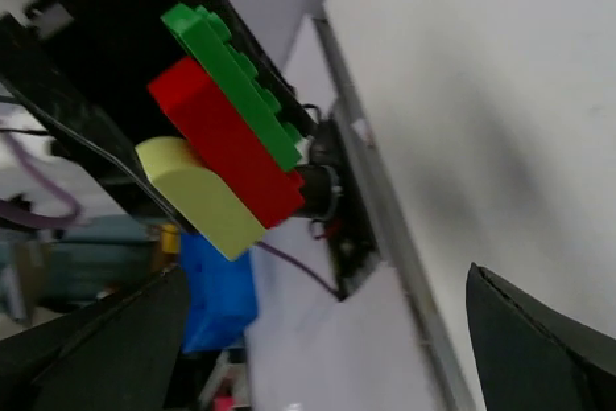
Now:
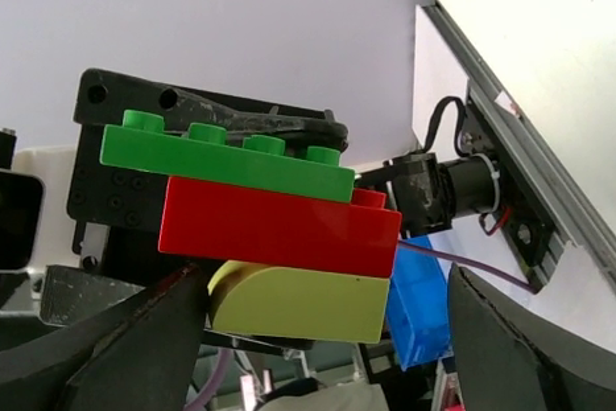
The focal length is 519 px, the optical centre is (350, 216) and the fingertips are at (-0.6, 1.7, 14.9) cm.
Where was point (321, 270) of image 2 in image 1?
[239, 197]
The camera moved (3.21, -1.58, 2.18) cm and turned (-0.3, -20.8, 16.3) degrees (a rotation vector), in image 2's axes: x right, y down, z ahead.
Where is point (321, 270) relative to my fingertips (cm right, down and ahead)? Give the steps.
Same point in image 1: (239, 197)
Lens distortion: small
With the camera's turn undone = (239, 197) rotated by (0.3, 20.8, -16.3) degrees = (426, 199)
Shift in x = 426 - 321 = 105 px
Pixels from centre = 426 - 350 = 76 px
Depth = (focal length × move right - pixels from centre × move ahead) / shift = (519 × 3.21 - 76 × 2.18) / 105 = (1665.99 - 165.68) / 105 = 1500.31 / 105 = 14.3 cm
Right of the camera = (x - centre x) × depth / focal length = (321 - 350) × 14.3 / 519 = -0.8 cm
Down from the camera = (y - centre y) × depth / focal length = (270 - 216) × 14.3 / 519 = 1.5 cm
From the fingertips = (right, down, depth) - fingertips = (-0.8, 1.5, 14.3) - (-0.6, 1.7, 14.9) = (-0.2, -0.2, -0.6) cm
Would the fingertips close on that exact spot? yes
